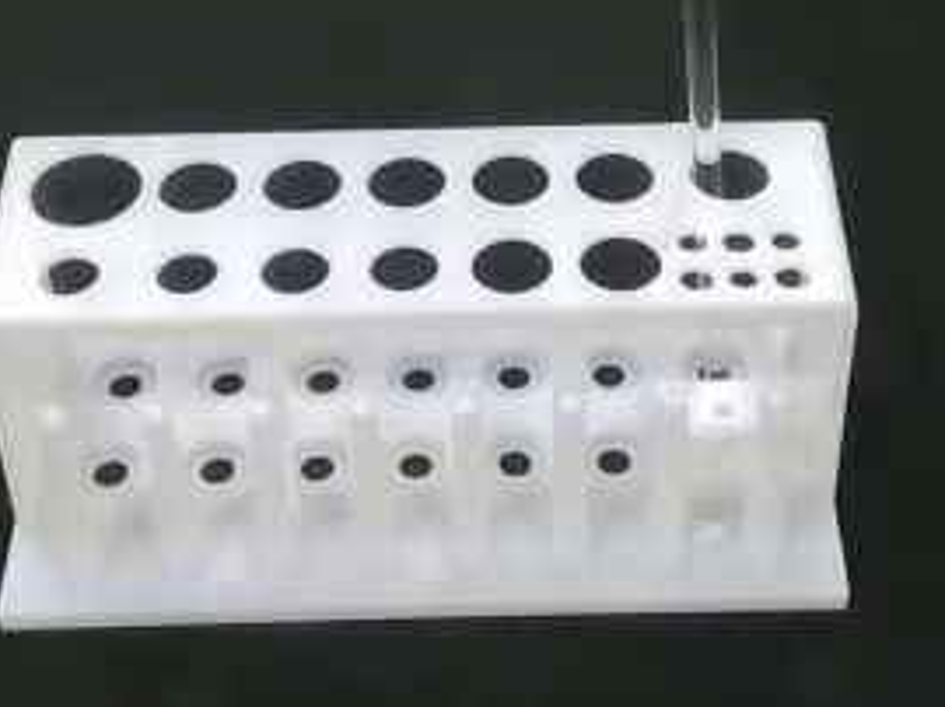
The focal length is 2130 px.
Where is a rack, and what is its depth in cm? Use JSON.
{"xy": [432, 411], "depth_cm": 56.8}
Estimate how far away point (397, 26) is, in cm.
77.0
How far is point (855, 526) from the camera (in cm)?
60.3
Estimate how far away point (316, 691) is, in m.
0.567
